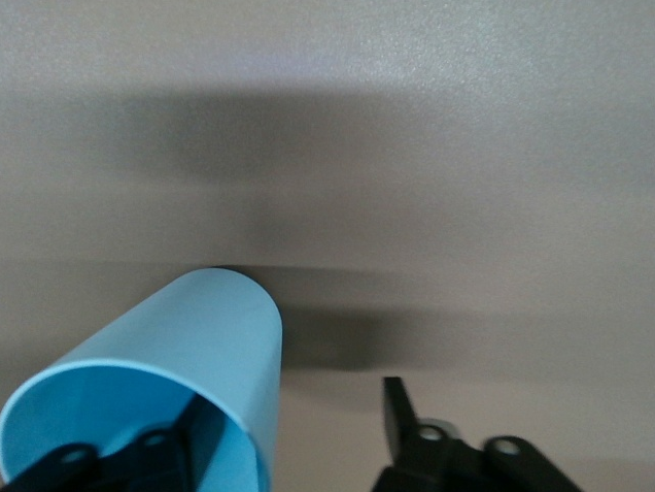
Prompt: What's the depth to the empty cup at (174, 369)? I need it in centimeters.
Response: 11.0 cm

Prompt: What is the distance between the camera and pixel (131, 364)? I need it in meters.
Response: 0.107 m

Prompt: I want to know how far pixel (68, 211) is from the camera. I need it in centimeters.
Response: 17.8 cm

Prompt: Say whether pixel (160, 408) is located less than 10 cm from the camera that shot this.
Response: no

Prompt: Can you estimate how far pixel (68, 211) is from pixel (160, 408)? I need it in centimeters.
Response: 9.7 cm

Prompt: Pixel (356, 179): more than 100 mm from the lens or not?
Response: yes

